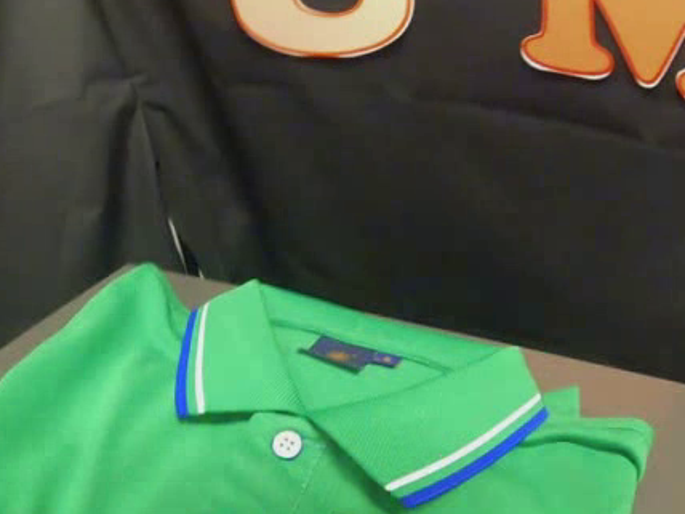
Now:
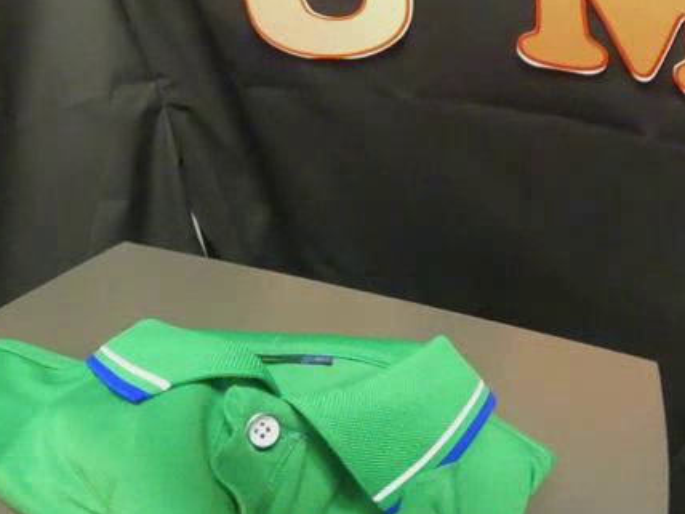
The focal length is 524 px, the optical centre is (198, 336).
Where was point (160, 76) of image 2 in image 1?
[137, 73]
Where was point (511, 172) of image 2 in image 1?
[509, 177]
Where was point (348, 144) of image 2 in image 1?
[336, 147]
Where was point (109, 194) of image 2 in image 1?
[81, 200]
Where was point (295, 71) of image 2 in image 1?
[283, 69]
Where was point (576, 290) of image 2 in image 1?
[572, 295]
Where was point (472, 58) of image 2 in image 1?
[474, 59]
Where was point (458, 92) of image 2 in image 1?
[456, 94]
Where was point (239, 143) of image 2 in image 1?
[216, 144]
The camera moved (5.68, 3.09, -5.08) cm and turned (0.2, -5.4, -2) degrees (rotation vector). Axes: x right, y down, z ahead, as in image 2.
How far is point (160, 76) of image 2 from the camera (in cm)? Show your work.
Same point in image 1: (137, 73)
Lens distortion: too large to triangulate
Estimated depth: about 98.0 cm
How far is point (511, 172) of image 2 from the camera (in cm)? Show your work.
Same point in image 1: (509, 177)
Lens distortion: too large to triangulate
Estimated depth: about 63.7 cm
